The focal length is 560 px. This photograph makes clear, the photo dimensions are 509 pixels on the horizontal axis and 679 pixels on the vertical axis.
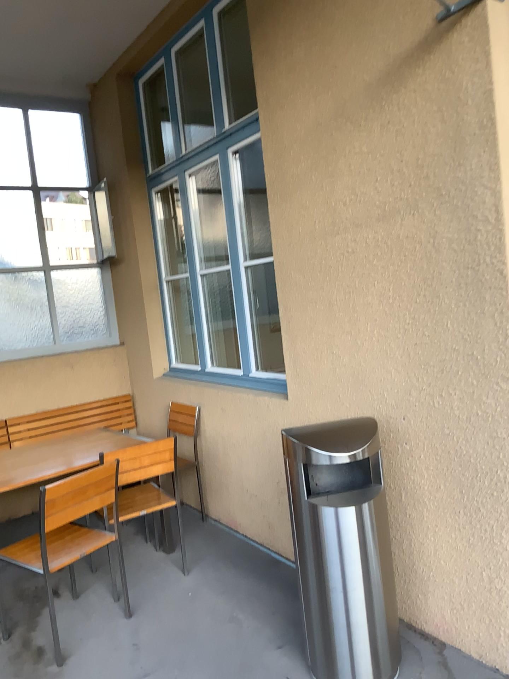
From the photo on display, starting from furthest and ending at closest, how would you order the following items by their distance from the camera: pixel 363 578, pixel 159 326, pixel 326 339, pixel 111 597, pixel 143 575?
pixel 159 326
pixel 143 575
pixel 111 597
pixel 326 339
pixel 363 578

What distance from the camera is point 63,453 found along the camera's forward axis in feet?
12.3

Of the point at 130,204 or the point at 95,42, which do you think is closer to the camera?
the point at 95,42

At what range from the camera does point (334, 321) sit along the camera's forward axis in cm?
281

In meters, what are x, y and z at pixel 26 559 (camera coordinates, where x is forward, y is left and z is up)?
(2.85, 1.15, -1.15)

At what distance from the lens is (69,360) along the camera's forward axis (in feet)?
16.2

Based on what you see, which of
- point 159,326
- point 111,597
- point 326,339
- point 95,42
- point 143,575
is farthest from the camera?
point 159,326

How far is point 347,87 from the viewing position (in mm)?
2527

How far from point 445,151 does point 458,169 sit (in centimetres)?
10

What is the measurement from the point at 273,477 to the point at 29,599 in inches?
61.4

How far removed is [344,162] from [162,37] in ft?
7.47

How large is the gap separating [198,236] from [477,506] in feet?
9.07

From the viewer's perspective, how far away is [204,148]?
399 centimetres

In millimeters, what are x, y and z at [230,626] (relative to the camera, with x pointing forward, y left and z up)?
(2775, 112, -1447)

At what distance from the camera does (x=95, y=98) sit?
16.2 ft

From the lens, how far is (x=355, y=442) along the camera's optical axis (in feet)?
7.18

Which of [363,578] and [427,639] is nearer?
[363,578]

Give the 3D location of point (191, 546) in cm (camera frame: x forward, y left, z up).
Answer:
(375, 42, -142)

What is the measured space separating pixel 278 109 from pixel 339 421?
5.56 feet

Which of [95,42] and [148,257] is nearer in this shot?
[95,42]

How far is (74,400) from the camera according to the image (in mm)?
4953

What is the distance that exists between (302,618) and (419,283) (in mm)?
1480

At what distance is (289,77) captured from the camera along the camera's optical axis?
2859mm
